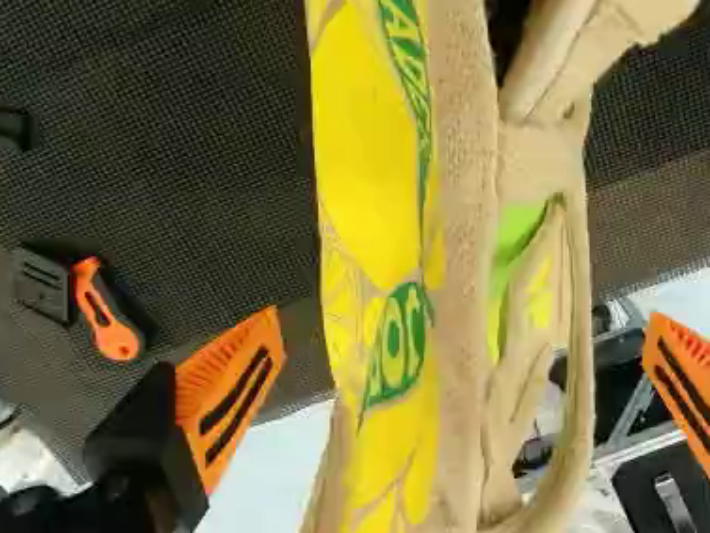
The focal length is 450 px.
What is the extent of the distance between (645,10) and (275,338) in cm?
16.3

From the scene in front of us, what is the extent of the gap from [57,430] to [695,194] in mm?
691

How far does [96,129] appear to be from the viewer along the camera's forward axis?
0.423 metres

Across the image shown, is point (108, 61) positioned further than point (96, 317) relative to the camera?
No

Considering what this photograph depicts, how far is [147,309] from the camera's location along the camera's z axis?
19.23 inches

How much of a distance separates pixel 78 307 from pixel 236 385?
39.2 cm

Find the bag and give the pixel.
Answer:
[377, 170]

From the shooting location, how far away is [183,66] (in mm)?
389

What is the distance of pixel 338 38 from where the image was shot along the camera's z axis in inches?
11.04

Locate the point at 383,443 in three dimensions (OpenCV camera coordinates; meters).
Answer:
(0.016, 0.089, 0.238)

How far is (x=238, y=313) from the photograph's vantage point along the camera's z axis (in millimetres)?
473

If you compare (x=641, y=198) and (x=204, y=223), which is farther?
(x=204, y=223)

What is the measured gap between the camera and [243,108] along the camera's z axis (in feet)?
1.291

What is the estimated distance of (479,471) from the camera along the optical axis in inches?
6.02

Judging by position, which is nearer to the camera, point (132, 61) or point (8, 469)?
point (132, 61)

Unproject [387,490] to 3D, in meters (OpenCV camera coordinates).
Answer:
(0.017, 0.107, 0.227)

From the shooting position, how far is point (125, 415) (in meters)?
0.137

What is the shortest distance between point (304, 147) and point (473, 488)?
0.312m
